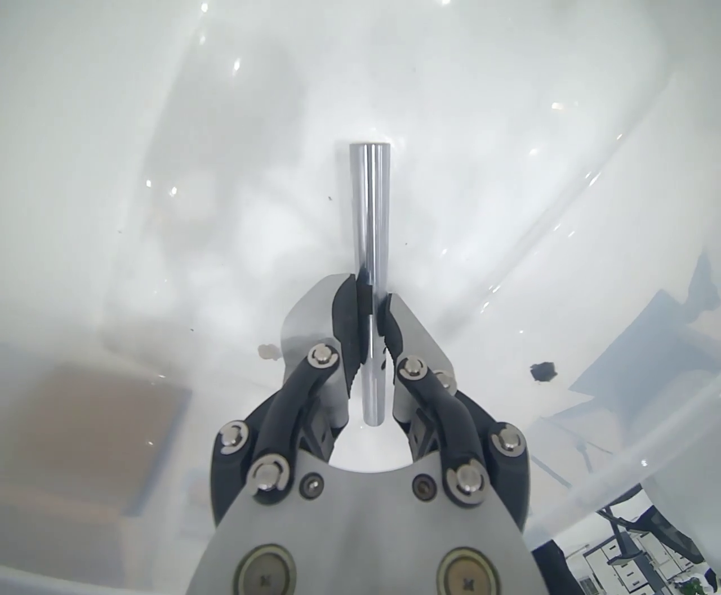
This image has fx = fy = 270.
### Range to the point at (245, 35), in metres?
0.088

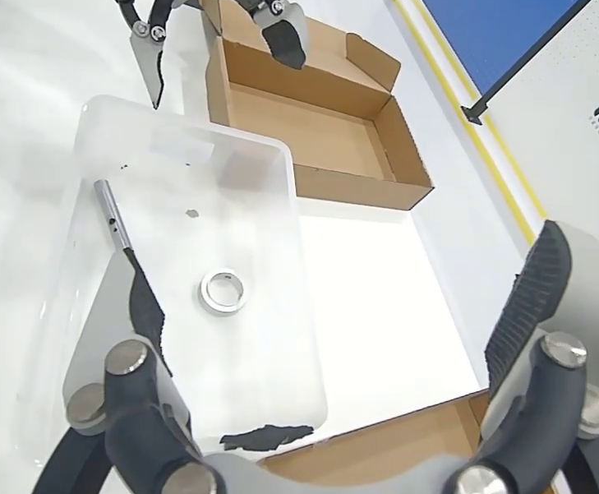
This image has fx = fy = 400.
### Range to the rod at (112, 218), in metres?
0.406

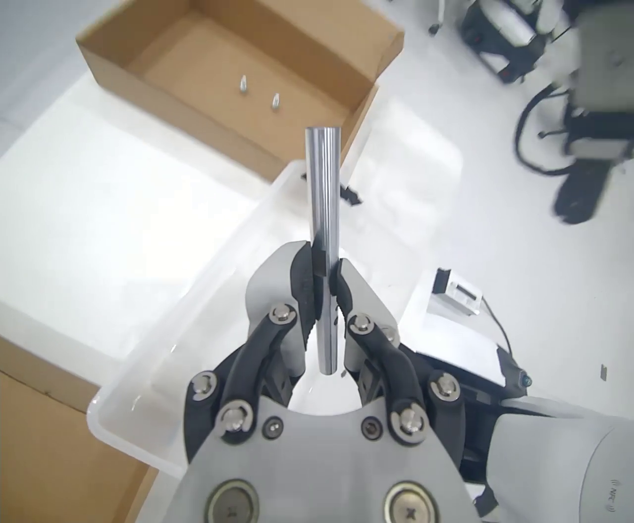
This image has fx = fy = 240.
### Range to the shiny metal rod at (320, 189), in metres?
0.117

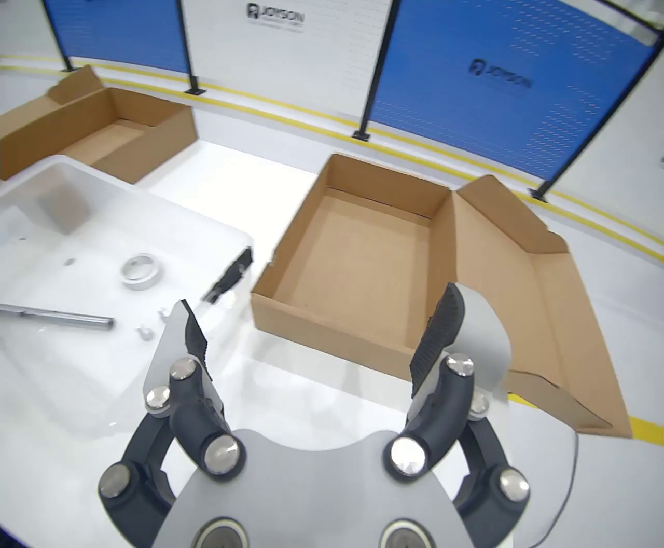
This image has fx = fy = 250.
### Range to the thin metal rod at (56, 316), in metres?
0.258

